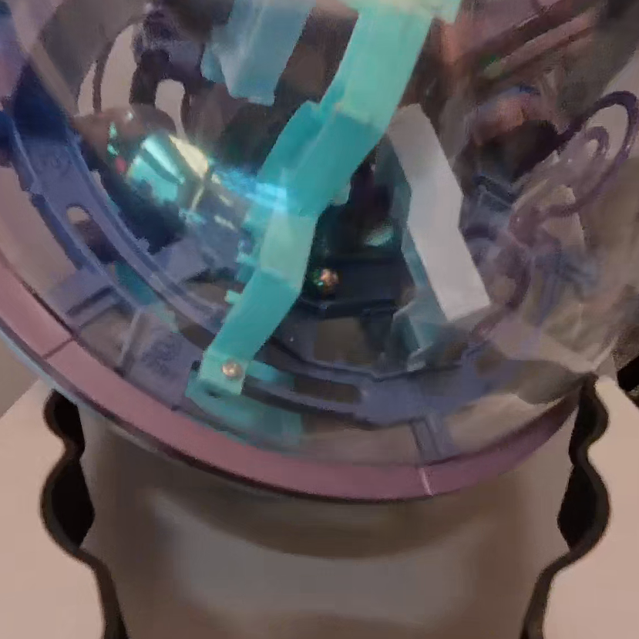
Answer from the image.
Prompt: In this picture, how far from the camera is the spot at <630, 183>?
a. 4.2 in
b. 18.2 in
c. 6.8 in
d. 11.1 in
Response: a.

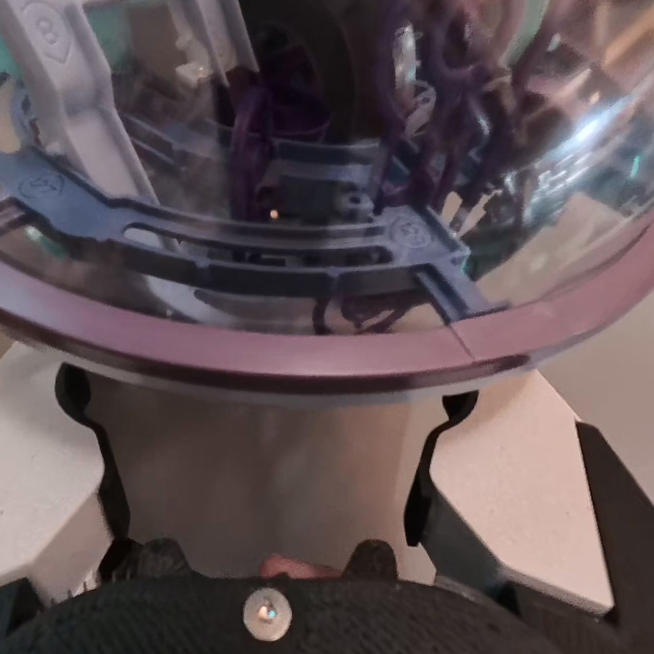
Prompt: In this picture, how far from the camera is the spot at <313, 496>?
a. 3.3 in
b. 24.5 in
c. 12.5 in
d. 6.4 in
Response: d.

